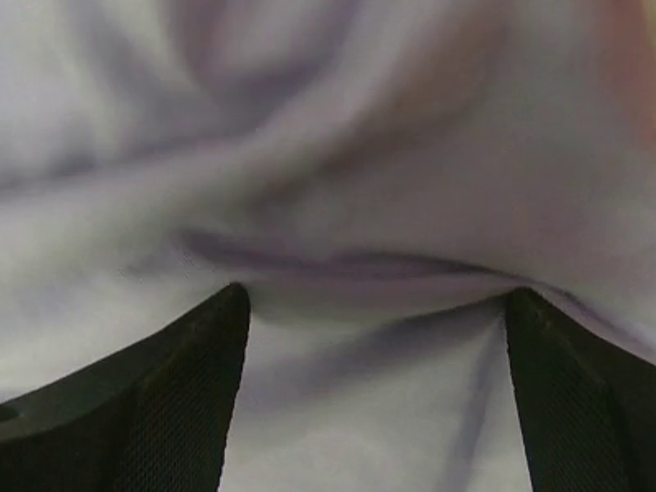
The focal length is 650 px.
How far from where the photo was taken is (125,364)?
100mm

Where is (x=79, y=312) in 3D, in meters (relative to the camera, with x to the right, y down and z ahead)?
(-0.061, 0.016, 0.165)

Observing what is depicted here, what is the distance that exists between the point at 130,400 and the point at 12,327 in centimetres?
10.0

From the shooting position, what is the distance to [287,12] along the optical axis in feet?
0.407

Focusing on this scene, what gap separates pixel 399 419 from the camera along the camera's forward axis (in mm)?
171

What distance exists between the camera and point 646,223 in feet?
0.423

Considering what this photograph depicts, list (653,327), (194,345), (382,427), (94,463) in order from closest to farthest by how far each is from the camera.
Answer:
(94,463)
(194,345)
(653,327)
(382,427)

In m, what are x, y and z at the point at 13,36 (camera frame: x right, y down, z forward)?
(-0.066, -0.044, 0.138)

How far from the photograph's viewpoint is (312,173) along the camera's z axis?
0.136 meters

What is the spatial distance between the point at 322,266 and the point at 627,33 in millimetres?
79

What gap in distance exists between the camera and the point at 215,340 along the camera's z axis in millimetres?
123

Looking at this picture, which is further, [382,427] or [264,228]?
[382,427]

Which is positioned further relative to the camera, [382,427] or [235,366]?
[382,427]

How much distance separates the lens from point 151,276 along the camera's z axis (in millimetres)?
159

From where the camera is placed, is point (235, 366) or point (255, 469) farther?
point (255, 469)

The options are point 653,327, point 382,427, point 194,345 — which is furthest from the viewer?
point 382,427

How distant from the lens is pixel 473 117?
127 millimetres

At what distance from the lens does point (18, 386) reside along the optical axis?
0.583ft

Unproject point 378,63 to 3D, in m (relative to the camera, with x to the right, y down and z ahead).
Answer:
(0.009, -0.034, 0.119)

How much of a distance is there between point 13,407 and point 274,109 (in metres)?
0.075

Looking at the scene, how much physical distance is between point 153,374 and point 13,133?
0.275ft

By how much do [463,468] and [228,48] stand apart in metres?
0.123
